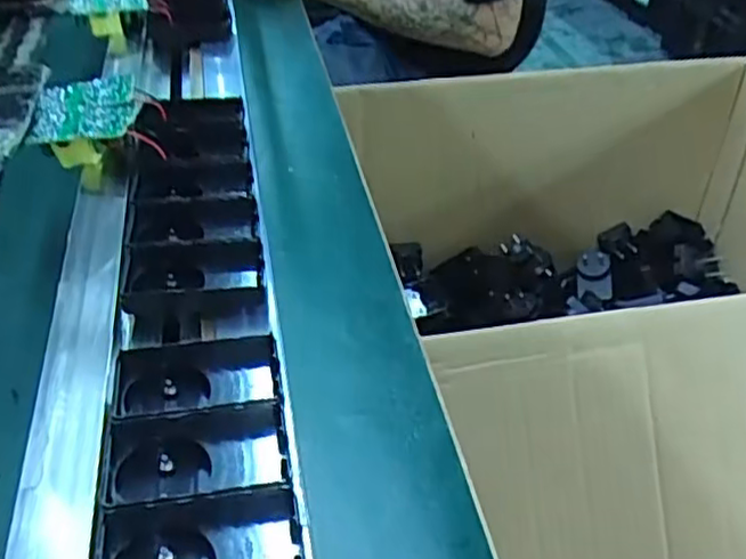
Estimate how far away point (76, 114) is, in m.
0.497
